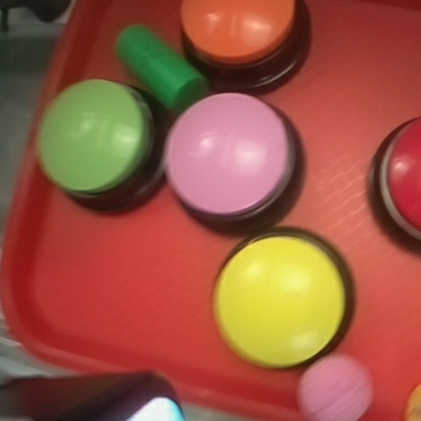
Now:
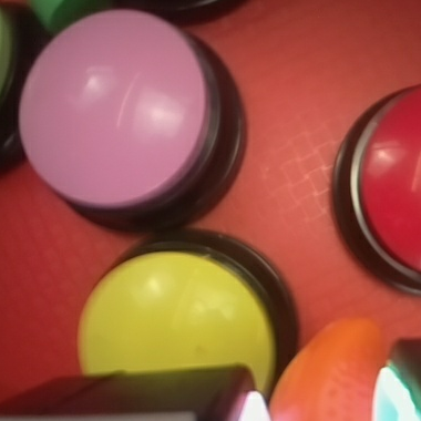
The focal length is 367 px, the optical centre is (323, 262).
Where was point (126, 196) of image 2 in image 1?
[242, 207]
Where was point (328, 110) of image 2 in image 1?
[358, 139]
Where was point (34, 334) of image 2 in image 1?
[170, 314]
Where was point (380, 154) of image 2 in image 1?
[398, 165]
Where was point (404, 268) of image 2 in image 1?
out of view
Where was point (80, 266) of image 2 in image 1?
[201, 263]
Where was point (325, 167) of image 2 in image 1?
[361, 177]
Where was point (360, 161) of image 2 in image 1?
[386, 170]
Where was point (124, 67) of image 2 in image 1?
[233, 128]
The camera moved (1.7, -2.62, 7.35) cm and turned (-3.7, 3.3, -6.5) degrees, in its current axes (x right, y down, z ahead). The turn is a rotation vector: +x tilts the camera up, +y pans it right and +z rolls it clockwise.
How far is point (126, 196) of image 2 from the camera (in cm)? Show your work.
In image 1: (242, 207)
Lens distortion: too large to triangulate
Estimated depth ≈ 12.7 cm
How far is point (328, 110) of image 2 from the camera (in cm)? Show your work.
In image 1: (358, 139)
Lens distortion: small
With the camera's turn undone = (358, 139) rotated by (3.7, -3.3, 6.5) degrees = (353, 116)
Parallax in x = 353 − 328 = 25 px
Pixels from centre = 353 − 323 = 30 px
Depth = (focal length × move right − pixels from centre × move ahead) ÷ parallax = (367 × 1.7 − 30 × 7.35) ÷ 25 = (623.9 − 220.5) ÷ 25 = 403.4 ÷ 25 = 16.1 cm
